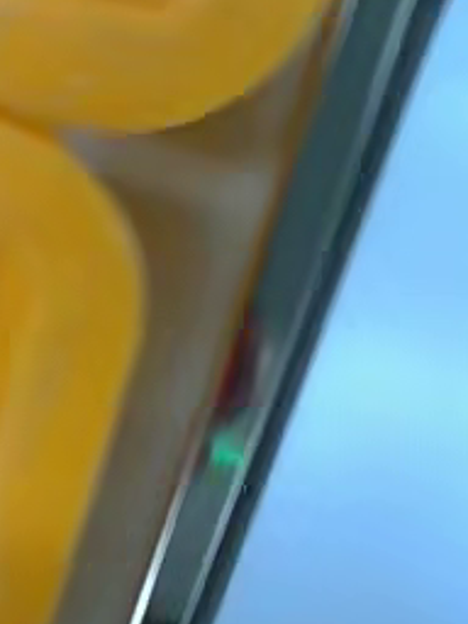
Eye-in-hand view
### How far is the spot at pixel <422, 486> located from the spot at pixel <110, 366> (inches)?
4.7 inches

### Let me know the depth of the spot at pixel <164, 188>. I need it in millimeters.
195 millimeters

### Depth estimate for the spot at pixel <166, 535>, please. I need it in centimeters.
19.1 centimeters

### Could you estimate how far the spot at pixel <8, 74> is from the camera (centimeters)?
11.6 centimeters

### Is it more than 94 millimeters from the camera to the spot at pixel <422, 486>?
yes

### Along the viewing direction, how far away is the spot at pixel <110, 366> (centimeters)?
13.3 centimeters

